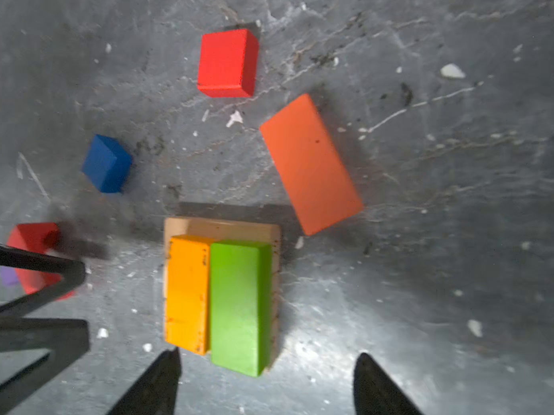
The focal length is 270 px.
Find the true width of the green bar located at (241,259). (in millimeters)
32 millimeters

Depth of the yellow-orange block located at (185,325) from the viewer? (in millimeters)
151 millimeters

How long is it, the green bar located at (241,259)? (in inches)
2.5 inches

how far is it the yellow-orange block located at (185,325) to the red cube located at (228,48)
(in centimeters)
14.6 centimeters

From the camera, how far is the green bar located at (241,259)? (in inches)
5.2 inches

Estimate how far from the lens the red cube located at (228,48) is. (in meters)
0.147 meters

